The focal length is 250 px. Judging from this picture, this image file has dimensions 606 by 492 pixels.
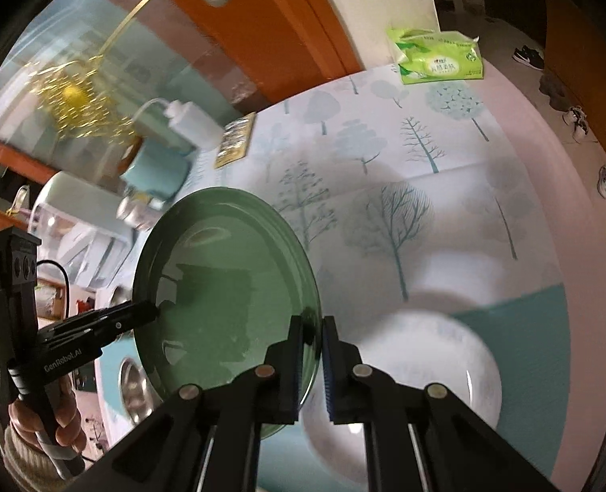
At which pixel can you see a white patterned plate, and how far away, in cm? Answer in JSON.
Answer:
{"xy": [430, 355], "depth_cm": 17.2}

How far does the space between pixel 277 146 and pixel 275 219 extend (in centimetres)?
25.0

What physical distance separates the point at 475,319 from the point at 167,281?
26.3 cm

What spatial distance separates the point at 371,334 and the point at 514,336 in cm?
13.9

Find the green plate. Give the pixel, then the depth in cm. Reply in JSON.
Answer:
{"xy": [226, 279], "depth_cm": 15.5}

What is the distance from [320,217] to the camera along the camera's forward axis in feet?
0.894

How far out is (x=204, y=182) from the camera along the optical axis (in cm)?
40.8

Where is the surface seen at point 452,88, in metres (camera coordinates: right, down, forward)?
(0.202, -0.223, 0.239)

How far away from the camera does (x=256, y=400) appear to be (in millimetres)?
63

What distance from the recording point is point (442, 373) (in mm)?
162

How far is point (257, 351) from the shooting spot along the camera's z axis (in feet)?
0.445

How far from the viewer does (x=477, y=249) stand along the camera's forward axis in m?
0.185

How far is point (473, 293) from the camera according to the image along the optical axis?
17.6cm

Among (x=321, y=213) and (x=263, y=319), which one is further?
(x=321, y=213)

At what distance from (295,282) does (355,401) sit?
7.5cm

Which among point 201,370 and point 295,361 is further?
point 201,370

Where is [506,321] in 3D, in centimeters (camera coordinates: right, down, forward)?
(17.9, 6.4, 15.3)

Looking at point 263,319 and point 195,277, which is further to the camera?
point 195,277

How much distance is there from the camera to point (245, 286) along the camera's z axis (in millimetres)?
148
